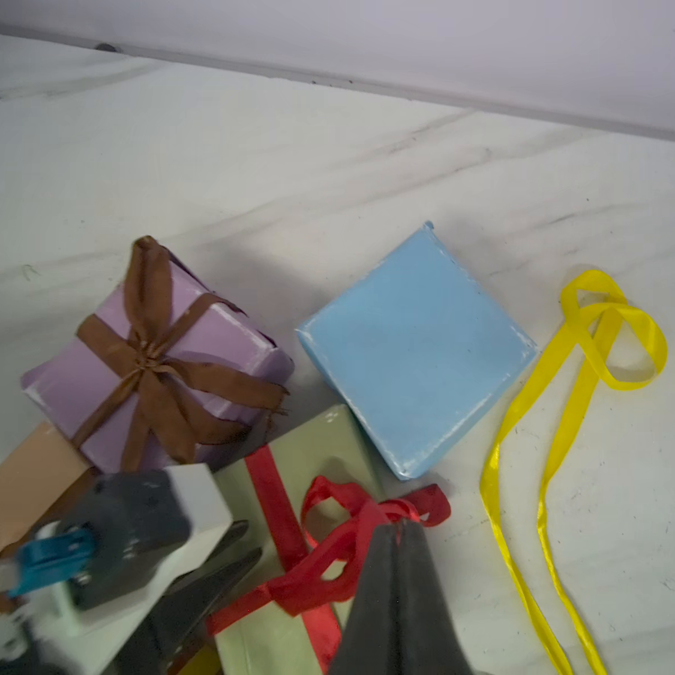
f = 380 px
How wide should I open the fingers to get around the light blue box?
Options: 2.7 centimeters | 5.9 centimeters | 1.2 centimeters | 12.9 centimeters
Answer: 12.9 centimeters
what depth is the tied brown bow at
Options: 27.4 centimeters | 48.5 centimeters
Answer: 27.4 centimeters
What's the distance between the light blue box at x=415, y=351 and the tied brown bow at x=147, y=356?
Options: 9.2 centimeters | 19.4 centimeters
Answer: 19.4 centimeters
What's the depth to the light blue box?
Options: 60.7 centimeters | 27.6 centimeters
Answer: 27.6 centimeters
